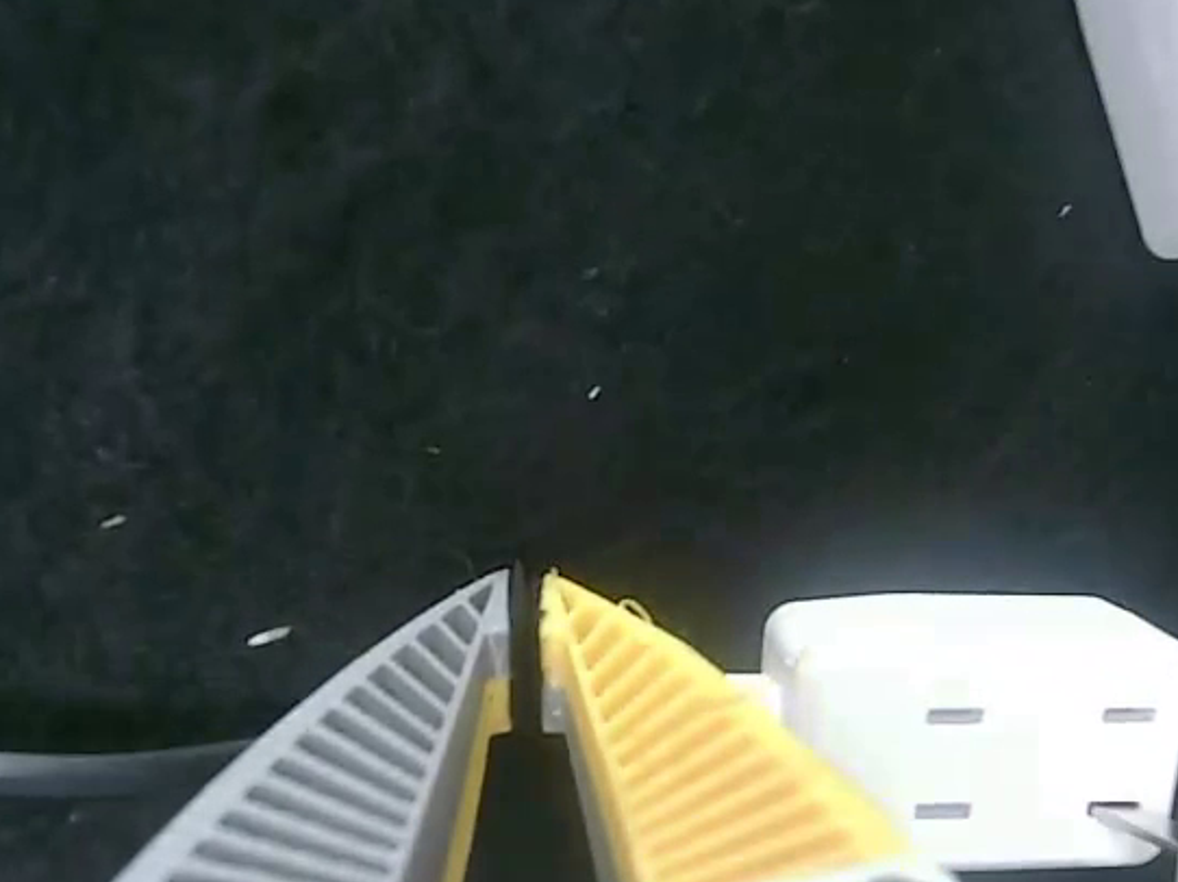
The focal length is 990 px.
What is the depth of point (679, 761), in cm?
9.2
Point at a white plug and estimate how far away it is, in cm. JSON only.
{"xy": [992, 715], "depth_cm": 11.2}
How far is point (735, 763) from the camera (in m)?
0.090
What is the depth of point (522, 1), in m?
0.104
